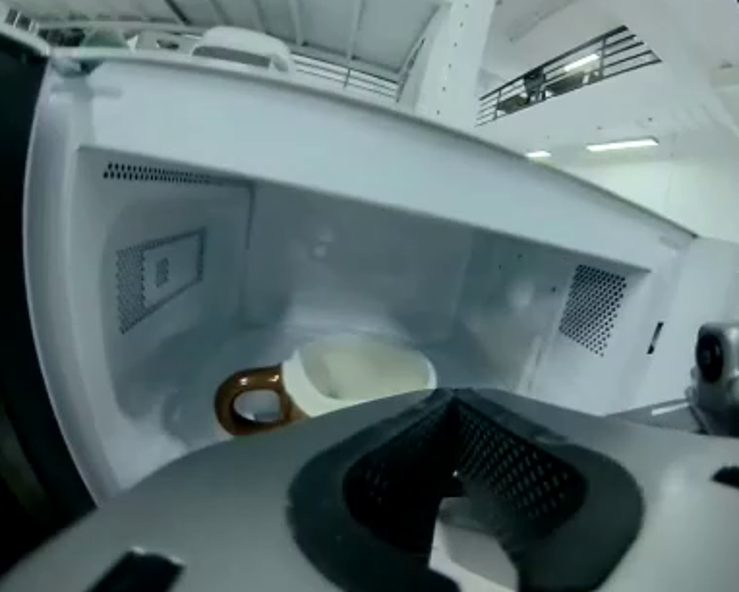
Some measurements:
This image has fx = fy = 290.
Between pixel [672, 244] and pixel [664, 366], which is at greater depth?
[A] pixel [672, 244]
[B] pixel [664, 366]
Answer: [B]
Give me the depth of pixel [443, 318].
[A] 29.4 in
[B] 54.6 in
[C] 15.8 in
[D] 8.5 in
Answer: [C]
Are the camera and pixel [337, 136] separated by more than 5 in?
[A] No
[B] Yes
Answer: [A]
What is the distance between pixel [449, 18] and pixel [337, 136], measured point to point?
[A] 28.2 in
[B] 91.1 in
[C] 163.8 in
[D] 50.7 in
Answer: [A]
